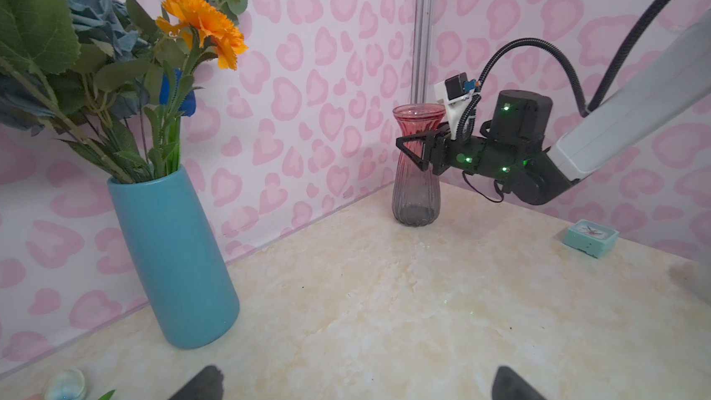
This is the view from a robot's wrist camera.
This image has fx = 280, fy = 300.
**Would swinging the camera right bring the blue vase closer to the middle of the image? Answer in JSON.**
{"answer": "no"}

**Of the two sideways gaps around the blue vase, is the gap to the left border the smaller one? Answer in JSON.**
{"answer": "yes"}

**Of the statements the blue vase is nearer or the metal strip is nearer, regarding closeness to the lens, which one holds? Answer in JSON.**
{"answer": "the blue vase is nearer"}

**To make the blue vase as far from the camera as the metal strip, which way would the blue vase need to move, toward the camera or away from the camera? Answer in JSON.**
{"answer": "away from the camera"}

